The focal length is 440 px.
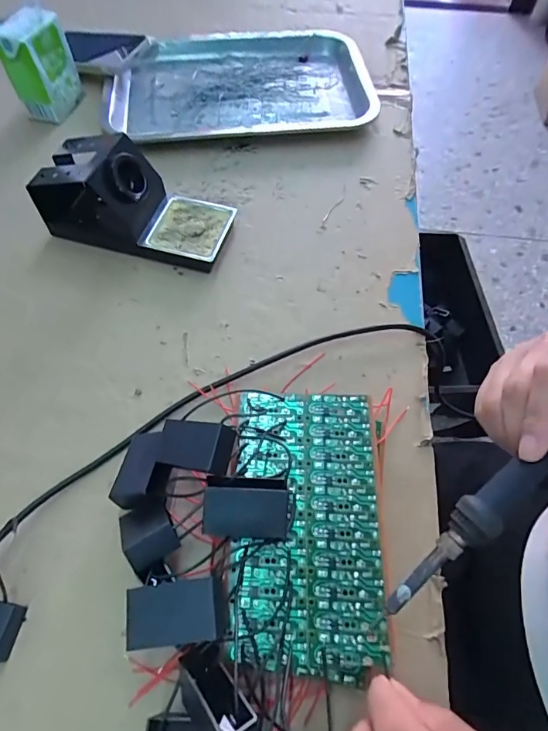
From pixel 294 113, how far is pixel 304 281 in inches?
9.51

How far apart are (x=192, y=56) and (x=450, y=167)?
131.5cm

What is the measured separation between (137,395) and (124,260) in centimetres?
13.9

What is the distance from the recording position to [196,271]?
39.7 centimetres

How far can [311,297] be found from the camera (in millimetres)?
387

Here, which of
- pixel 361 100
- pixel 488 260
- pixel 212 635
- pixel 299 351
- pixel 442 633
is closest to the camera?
pixel 212 635

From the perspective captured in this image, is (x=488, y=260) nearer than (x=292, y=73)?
No

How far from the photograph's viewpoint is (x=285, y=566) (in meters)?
0.26

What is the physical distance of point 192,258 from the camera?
0.39m

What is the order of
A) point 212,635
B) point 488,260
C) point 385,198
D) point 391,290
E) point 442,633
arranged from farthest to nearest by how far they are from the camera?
1. point 488,260
2. point 385,198
3. point 391,290
4. point 442,633
5. point 212,635

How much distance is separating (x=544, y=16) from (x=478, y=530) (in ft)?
8.91

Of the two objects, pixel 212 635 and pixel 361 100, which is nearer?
pixel 212 635

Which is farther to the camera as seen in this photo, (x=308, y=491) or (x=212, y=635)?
(x=308, y=491)

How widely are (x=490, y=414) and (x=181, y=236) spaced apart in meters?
0.29

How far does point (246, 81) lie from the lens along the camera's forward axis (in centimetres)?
53.0

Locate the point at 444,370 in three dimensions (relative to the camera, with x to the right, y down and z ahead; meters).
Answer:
(0.451, 0.013, 1.168)

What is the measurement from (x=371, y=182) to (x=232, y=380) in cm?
26.9

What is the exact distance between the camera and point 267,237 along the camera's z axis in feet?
1.39

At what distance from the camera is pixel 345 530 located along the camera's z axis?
0.27 metres

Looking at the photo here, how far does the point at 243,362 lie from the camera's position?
0.35 m

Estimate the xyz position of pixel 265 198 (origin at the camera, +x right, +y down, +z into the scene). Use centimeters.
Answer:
(-0.9, -16.9, 44.6)

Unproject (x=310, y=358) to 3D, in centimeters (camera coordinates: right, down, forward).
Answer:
(2.9, -0.5, 35.2)

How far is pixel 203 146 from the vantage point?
482mm
